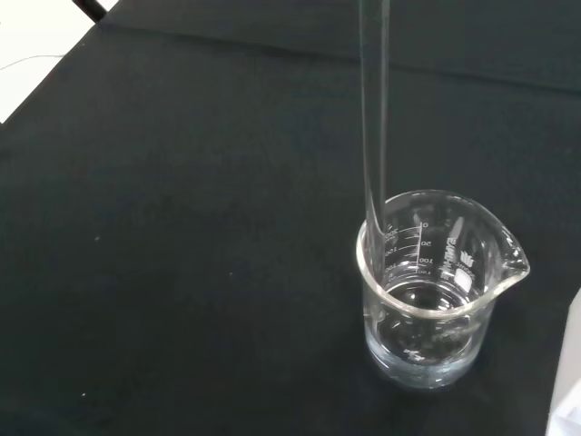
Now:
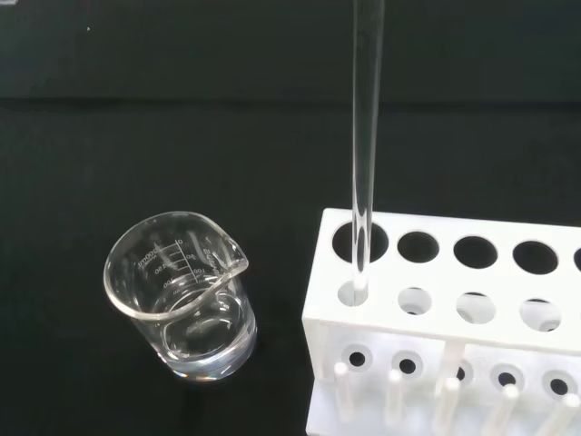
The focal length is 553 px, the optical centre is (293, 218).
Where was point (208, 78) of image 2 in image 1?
[418, 45]
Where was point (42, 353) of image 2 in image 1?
[232, 315]
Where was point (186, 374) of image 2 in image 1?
[400, 377]
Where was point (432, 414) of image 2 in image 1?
out of view
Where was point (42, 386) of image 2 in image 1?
[231, 351]
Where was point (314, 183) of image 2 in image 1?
[547, 181]
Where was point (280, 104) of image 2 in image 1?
[504, 85]
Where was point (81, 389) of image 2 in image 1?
[274, 363]
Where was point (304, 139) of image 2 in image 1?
[534, 128]
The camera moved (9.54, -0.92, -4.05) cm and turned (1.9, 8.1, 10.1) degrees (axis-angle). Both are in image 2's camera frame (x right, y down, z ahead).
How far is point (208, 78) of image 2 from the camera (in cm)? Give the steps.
Same point in image 1: (418, 45)
Lens distortion: small
With the camera's turn undone = (418, 45) rotated by (-1.9, -8.1, -10.1) degrees = (308, 56)
Shift in x = 308 - 208 = 100 px
Pixels from centre = 308 - 293 = 15 px
Depth = (focal length × move right - pixels from centre × move ahead) / shift = (553 × 9.54 - 15 × (-4.05)) / 100 = (5275.62 - (-60.75)) / 100 = 5336.37 / 100 = 53.4 cm
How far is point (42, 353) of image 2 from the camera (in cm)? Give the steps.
Same point in image 1: (232, 315)
Lens distortion: small
With the camera's turn undone = (232, 315) rotated by (-1.9, -8.1, -10.1) degrees = (171, 353)
Shift in x = 171 - 42 = 129 px
Pixels from centre = 171 - 293 = -122 px
Depth = (focal length × move right - pixels from centre × move ahead) / shift = (553 × 9.54 - (-122) × (-4.05)) / 129 = (5275.62 - 494.1) / 129 = 4781.52 / 129 = 37.1 cm
